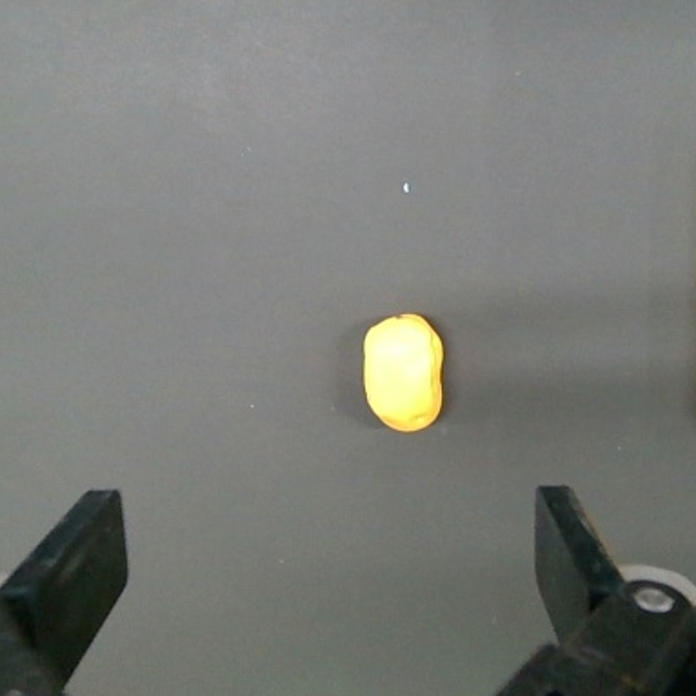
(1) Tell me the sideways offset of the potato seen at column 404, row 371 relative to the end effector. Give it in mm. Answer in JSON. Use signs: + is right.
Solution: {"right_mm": 31}
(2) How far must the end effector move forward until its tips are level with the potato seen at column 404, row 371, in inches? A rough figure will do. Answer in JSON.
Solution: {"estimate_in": 15}
